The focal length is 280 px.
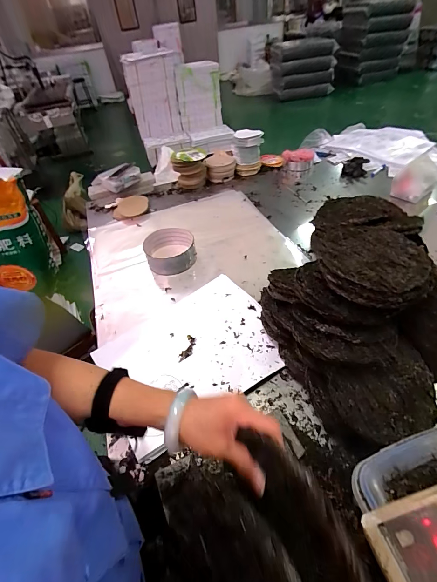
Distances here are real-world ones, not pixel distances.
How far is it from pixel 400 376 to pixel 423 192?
105.2 centimetres

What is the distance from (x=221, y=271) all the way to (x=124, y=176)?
2.535 feet

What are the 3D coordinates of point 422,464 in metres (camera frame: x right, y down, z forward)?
(0.326, 0.277, 0.454)

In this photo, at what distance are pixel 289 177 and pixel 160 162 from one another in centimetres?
90.5

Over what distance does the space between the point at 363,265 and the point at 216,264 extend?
583 millimetres

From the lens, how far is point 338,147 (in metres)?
1.715

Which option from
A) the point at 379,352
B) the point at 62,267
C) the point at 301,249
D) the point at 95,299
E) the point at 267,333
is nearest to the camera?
the point at 379,352

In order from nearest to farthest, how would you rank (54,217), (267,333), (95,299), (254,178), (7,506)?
(7,506) < (267,333) < (95,299) < (254,178) < (54,217)

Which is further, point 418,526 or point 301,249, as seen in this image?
point 301,249

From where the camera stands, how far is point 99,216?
1.422 metres

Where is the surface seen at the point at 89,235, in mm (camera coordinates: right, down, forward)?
(-576, -248, 1267)

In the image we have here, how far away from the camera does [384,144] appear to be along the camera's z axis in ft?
5.675

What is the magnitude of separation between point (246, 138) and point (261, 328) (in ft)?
3.732

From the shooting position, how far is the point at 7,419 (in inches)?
8.03

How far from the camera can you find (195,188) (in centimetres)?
150.4

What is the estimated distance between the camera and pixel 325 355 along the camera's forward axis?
0.544m

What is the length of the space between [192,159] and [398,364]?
125.9cm

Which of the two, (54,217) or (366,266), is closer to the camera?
(366,266)

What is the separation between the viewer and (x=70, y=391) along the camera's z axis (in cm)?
32.7

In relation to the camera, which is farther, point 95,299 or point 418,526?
point 95,299

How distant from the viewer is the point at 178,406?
13.10 inches

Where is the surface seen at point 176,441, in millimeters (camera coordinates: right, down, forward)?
(-47, 168, 317)

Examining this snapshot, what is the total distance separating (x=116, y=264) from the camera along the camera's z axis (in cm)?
108.6
